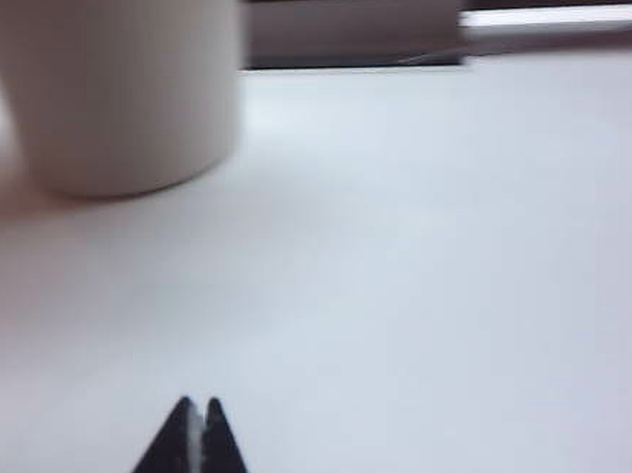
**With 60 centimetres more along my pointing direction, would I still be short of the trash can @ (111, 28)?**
No

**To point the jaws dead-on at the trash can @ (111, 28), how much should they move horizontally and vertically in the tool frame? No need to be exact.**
The alignment correction needed for the trash can @ (111, 28) in the gripper frame is 9 centimetres to the left and 7 centimetres down.

